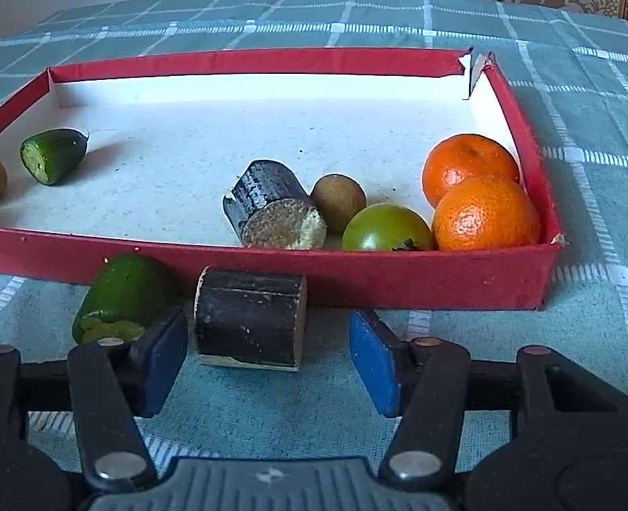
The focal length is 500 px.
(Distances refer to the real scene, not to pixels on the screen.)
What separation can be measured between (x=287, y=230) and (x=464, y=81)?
0.19 m

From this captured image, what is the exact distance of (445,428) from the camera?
6.9 centimetres

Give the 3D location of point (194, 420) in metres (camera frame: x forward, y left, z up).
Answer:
(0.159, 0.039, -0.056)

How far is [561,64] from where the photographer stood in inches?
15.05

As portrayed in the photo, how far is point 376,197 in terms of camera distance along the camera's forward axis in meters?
0.25

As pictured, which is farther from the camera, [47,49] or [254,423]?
[47,49]

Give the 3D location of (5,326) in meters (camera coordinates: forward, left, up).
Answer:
(0.187, 0.132, -0.034)

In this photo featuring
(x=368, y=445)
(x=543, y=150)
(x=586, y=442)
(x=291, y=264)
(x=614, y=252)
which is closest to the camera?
(x=586, y=442)

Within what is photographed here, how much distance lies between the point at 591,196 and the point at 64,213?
28.2 cm

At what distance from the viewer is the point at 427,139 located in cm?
28.3

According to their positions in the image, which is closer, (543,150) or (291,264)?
(291,264)

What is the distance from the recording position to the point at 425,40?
0.43 metres

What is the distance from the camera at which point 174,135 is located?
0.29m

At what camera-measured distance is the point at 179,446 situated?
0.15 metres

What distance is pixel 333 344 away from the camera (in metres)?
0.18

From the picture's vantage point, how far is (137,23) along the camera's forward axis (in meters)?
0.53

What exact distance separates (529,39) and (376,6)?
18.2cm

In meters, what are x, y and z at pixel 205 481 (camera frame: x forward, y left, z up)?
(0.056, 0.012, -0.028)

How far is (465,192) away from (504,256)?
0.097ft

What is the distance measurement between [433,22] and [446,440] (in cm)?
49.2

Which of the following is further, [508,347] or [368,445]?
[508,347]

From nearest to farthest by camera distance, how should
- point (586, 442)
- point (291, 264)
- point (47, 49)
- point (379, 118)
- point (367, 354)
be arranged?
1. point (586, 442)
2. point (367, 354)
3. point (291, 264)
4. point (379, 118)
5. point (47, 49)

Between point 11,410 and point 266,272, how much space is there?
11.4 centimetres
